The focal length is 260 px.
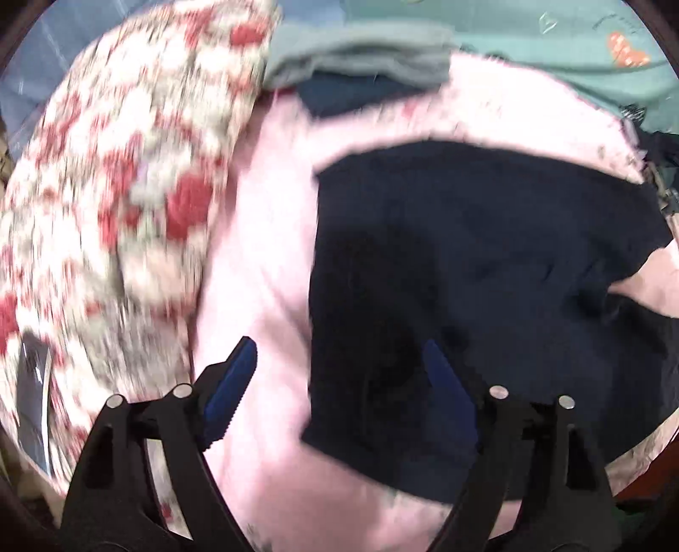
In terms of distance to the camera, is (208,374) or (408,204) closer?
(208,374)

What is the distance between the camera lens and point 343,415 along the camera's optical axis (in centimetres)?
20.5

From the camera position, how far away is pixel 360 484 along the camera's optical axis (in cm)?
17.9

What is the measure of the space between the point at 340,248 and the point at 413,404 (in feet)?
0.528

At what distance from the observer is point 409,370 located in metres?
0.210

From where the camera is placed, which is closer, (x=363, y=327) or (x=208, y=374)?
(x=208, y=374)

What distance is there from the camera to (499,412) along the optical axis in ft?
0.201

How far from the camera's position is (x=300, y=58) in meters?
0.260

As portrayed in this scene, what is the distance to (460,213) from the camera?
0.814ft

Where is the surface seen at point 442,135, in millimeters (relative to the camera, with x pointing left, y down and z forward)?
(-139, -184, 299)

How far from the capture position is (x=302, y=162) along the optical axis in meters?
0.319

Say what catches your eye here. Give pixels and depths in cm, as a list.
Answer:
- pink sheet (263,237): 28.7 cm

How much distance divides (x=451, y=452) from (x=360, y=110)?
42.3 centimetres

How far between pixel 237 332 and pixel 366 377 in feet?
0.431

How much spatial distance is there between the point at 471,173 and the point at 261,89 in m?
0.314

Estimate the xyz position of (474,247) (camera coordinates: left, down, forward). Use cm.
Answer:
(-13.6, -2.5, 23.6)

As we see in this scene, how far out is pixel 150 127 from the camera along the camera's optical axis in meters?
0.168

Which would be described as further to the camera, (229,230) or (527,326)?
(229,230)
